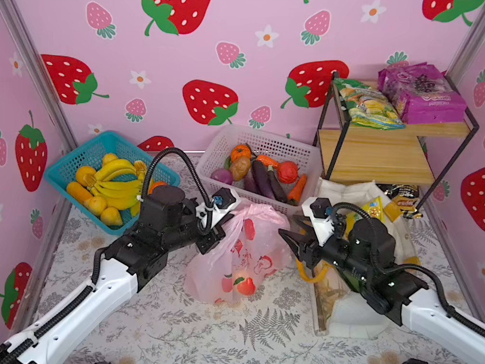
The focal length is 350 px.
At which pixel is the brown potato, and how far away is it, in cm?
(240, 166), 111.5 cm
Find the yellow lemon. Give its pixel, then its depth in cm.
(109, 215), 103.1 cm
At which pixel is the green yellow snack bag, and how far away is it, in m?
(370, 107), 0.802 m
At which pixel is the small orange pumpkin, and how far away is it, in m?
(240, 150), 1.177 m
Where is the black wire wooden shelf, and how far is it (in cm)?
(420, 153), 101.4 cm
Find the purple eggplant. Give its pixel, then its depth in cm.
(261, 182), 111.3 cm
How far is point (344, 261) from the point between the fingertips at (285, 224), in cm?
15.2
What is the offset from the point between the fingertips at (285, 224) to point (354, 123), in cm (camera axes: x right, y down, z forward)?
15.5, -22.4, 0.9
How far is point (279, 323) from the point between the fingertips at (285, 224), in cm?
27.5
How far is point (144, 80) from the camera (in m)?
1.063
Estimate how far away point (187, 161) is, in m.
0.608
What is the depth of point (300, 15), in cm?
91.8
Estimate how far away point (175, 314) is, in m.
0.886
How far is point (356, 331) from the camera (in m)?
0.845
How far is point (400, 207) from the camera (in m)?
0.985
